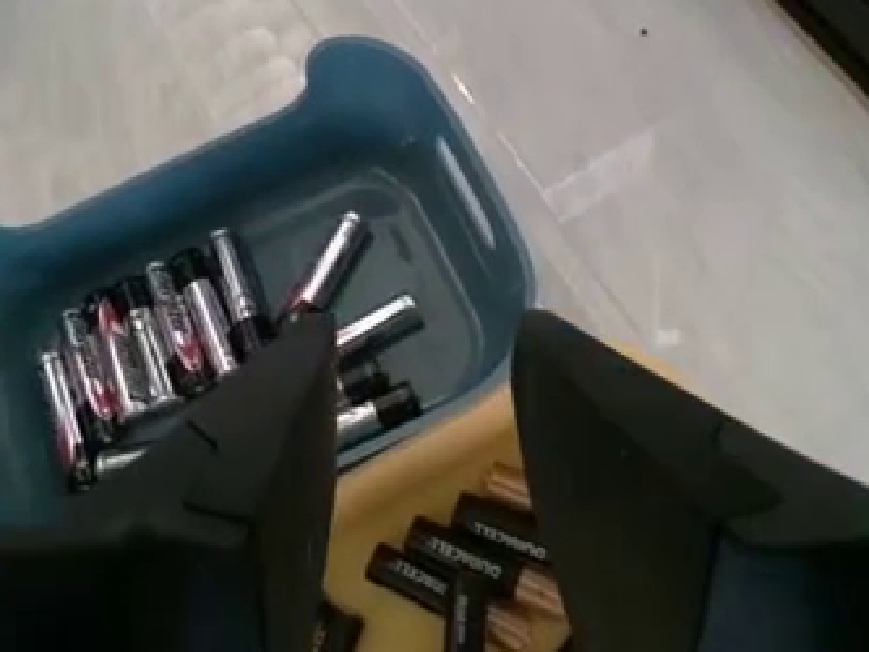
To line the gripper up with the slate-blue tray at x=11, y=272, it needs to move 0.11 m to the left.
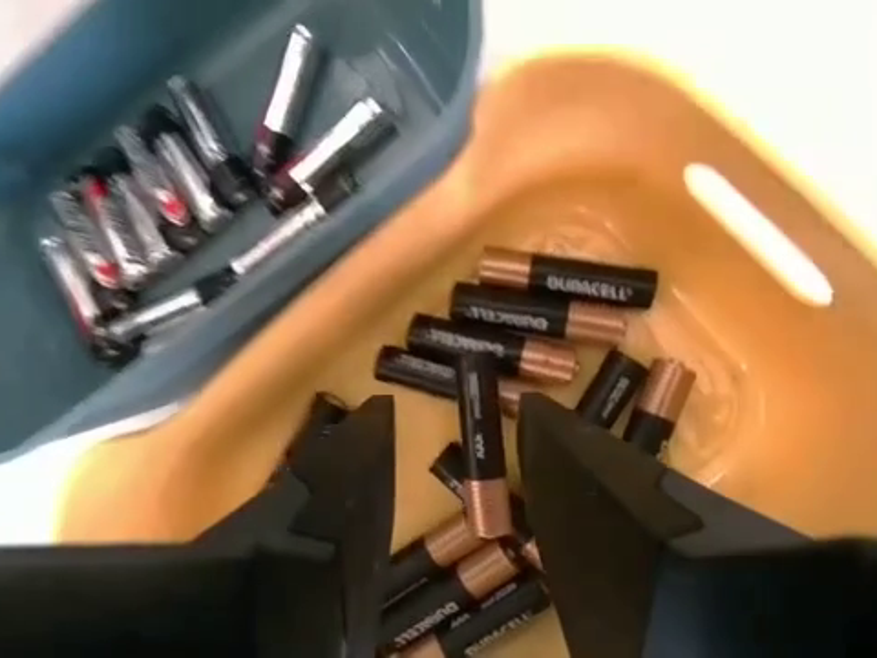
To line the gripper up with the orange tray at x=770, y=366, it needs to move 0.07 m to the right.
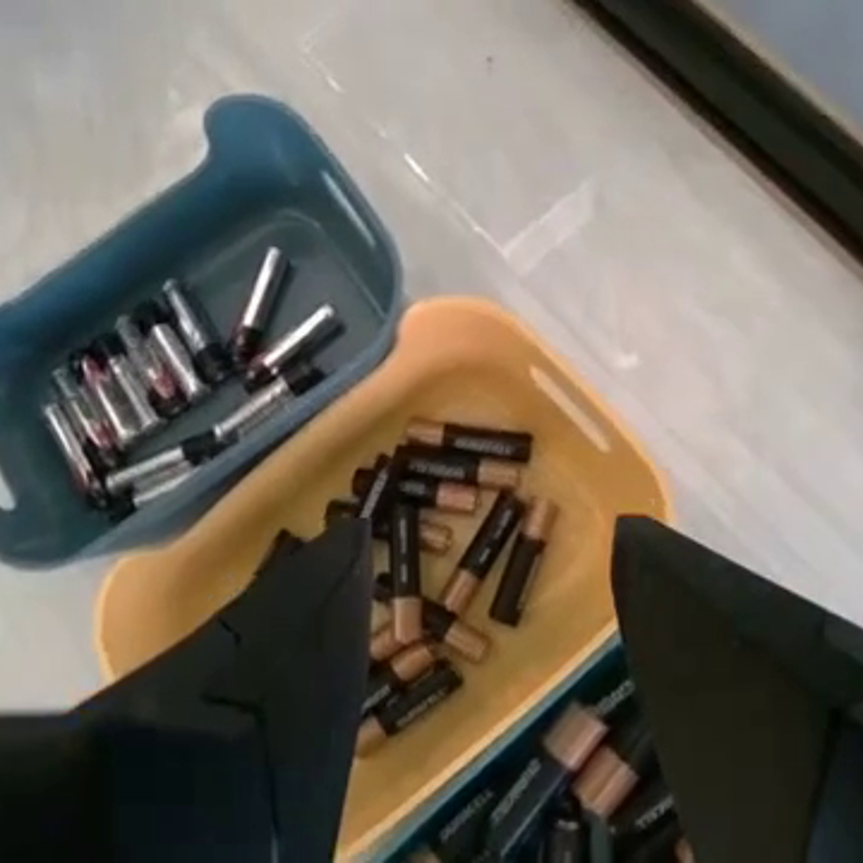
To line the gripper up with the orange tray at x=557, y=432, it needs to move 0.03 m to the right.
